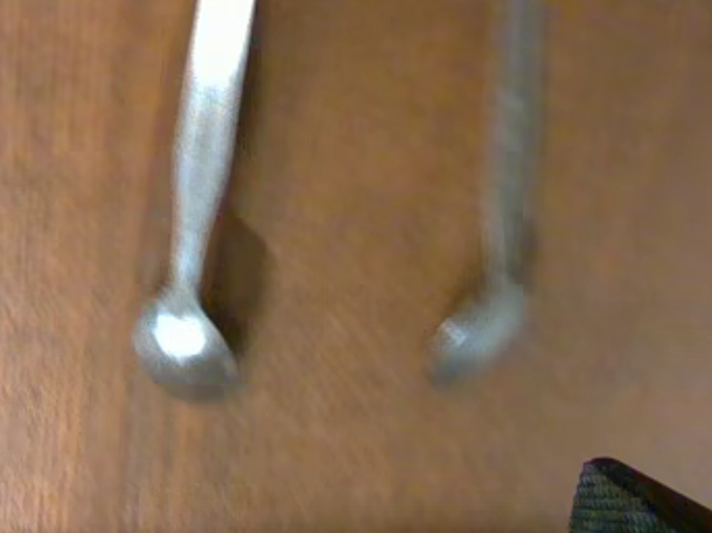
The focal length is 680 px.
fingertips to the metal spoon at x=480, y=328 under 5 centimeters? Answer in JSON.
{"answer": false}
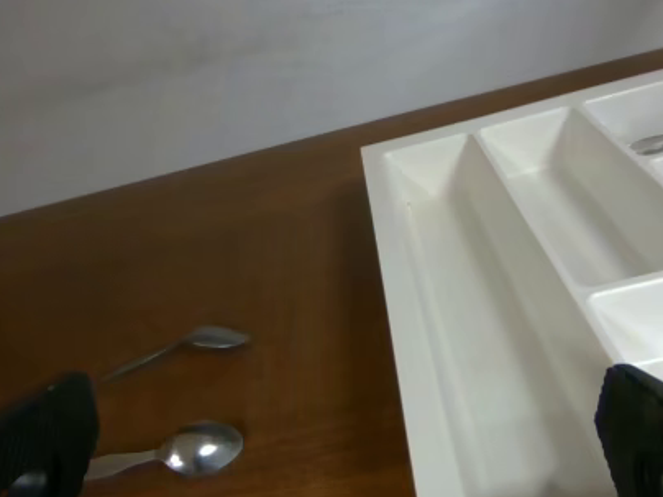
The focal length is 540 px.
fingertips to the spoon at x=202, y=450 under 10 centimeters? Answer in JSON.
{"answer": false}
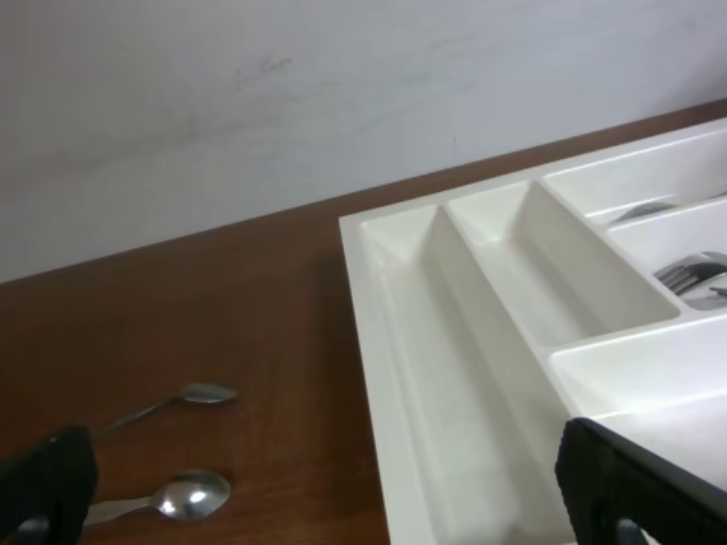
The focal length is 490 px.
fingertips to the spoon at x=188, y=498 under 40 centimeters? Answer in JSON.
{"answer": true}
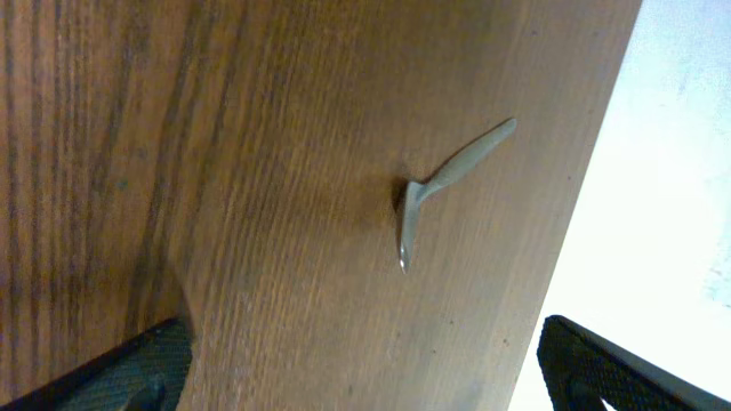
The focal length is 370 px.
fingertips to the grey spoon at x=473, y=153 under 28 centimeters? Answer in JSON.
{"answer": true}
